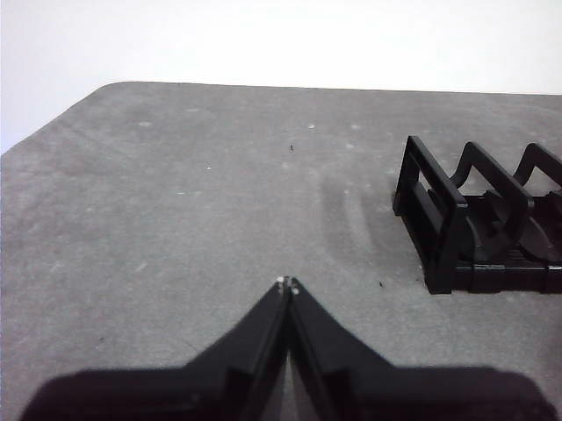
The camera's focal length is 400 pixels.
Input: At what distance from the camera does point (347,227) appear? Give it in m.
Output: I'd estimate 0.371 m.
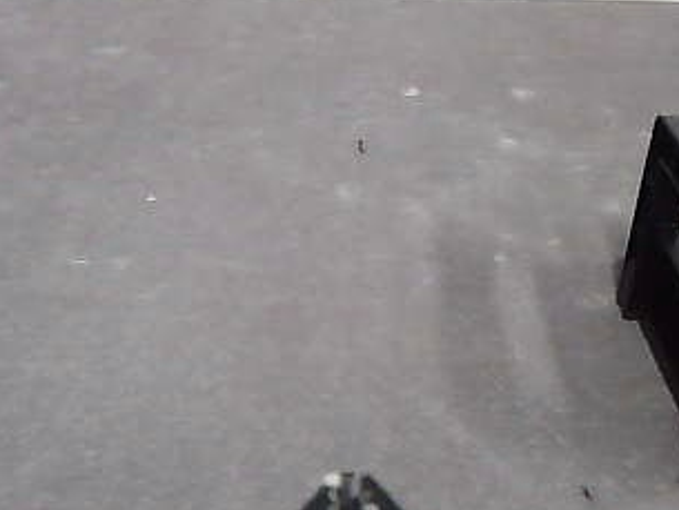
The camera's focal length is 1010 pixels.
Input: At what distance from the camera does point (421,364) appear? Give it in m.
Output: I'd estimate 0.359 m.
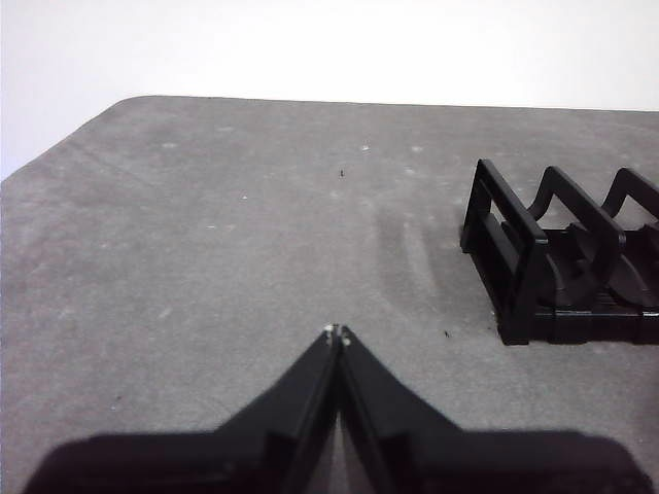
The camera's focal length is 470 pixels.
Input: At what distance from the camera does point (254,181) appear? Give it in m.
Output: I'd estimate 0.492 m.
